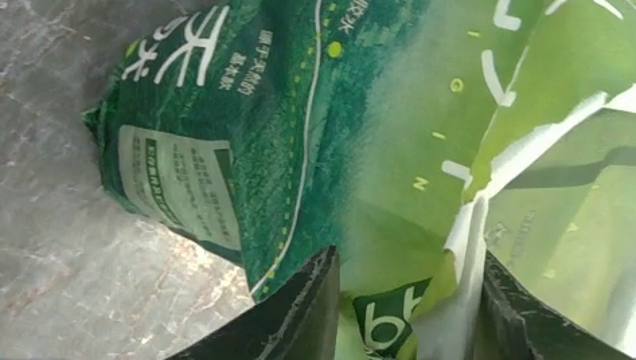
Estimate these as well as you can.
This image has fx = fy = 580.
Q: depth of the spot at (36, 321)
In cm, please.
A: That's 26.7cm.
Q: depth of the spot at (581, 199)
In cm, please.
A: That's 15.1cm.
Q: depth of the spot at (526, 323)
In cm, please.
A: That's 8.8cm.
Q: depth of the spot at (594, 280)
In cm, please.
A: That's 15.6cm.
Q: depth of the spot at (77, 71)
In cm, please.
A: That's 26.4cm.
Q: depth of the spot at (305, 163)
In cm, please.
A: That's 15.8cm.
